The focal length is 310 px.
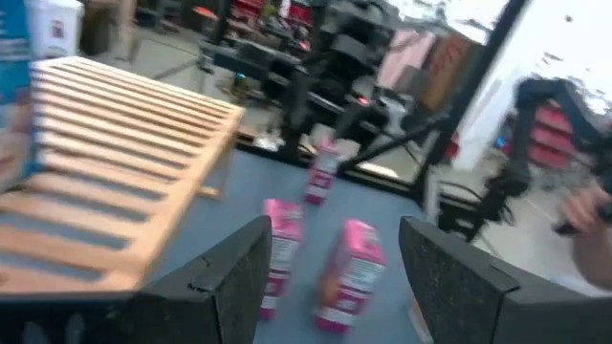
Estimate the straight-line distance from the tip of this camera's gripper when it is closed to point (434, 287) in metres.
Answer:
0.037

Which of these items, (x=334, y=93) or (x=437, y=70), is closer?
(x=334, y=93)

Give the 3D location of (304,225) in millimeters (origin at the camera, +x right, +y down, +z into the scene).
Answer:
(-7, 92, 564)

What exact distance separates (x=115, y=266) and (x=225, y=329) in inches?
5.25

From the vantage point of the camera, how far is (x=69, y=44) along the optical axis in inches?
127.01

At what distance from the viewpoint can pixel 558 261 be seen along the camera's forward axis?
2929 mm

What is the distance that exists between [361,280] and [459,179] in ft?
14.009

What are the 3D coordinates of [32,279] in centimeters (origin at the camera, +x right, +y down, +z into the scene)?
(-13.0, 4.9, 14.4)

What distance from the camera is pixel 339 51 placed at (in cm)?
39.6

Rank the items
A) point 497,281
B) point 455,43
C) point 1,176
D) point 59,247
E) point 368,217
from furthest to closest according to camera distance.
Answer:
point 455,43 → point 368,217 → point 1,176 → point 59,247 → point 497,281

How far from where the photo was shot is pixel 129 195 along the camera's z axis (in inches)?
8.63

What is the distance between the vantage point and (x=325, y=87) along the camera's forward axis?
0.423 metres

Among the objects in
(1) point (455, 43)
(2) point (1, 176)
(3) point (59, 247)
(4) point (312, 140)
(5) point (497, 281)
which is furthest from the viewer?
(1) point (455, 43)

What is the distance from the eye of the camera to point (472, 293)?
67 millimetres

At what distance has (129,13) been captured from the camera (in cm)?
484.7

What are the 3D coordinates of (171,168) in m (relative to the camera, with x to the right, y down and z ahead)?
(-0.120, -0.006, 0.270)

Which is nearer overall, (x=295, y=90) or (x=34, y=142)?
(x=34, y=142)

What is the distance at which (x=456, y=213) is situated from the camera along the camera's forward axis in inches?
34.00

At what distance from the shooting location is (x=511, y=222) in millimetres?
911

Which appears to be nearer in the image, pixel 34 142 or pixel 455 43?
pixel 34 142

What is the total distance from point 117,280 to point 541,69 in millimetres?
5210

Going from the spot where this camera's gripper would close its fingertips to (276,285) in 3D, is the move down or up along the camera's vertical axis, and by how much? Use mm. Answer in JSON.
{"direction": "down", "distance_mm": 102}

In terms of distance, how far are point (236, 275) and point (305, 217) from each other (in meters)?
0.524

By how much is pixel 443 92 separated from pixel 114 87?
5.007 meters

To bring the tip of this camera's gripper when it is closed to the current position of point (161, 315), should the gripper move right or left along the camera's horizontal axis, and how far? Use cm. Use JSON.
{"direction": "left", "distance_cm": 3.0}

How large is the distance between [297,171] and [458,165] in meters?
4.397

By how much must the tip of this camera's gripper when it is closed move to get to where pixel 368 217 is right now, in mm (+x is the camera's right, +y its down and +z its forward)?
(120, 72, 562)
